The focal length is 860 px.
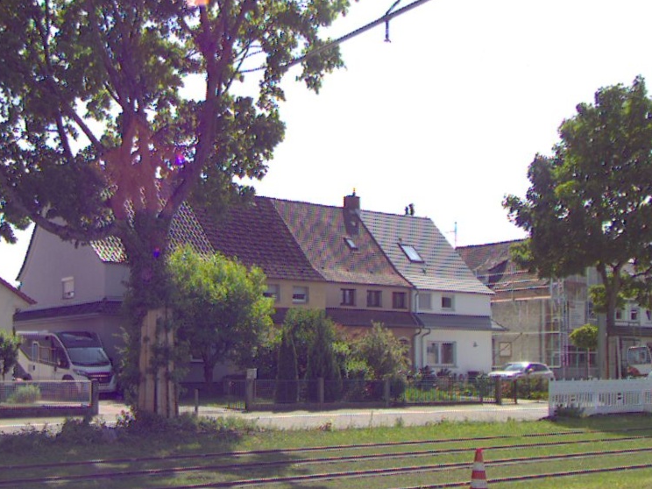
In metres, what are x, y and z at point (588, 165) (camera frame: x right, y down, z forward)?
(7.43, -2.13, 28.19)

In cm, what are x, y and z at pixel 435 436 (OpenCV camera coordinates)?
(210, 364, 1757)

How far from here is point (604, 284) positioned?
29539mm

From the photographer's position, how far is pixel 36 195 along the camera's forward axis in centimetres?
1642

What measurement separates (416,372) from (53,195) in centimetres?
2690

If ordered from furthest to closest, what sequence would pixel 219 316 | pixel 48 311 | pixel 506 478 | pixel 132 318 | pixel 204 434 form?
pixel 48 311, pixel 219 316, pixel 132 318, pixel 204 434, pixel 506 478

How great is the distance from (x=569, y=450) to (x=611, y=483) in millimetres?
4834

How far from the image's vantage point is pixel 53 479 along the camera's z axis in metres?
10.1

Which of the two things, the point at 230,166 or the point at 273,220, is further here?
the point at 273,220

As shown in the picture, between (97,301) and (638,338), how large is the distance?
33.8 m

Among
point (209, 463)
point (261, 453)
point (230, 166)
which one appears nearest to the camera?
point (209, 463)

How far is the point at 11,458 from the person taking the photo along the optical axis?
39.3 ft

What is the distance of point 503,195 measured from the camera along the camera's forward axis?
30.0 meters

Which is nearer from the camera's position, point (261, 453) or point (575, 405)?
point (261, 453)

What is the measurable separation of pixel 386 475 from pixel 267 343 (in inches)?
933

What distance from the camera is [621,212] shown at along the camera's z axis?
27.3 m

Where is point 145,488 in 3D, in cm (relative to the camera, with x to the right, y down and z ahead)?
(-208, 275, 978)

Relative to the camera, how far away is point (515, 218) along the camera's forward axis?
97.0 ft

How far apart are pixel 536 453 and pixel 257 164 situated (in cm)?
876

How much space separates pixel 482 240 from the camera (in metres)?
64.8

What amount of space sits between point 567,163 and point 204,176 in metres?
15.1

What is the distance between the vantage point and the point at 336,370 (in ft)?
114
